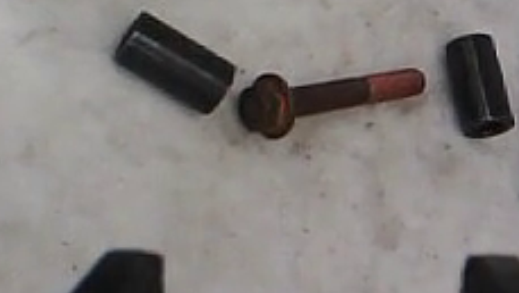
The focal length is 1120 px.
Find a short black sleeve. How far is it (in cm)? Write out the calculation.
Location: (175, 64)
Edge pixels: (125, 34), (226, 95)
Apparent size = sqrt((226 - 125)**2 + (95 - 34)**2) = 118 px
True size ~ 3.5 cm
Distance from the camera = focal length * true size / apparent size = 1120 * 3.5 / 118 = 33.2 cm
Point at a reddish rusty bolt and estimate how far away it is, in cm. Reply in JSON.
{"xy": [332, 101], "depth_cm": 35.9}
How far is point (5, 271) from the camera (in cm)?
29.4
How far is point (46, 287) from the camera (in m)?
0.30
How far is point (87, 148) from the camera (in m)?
0.32
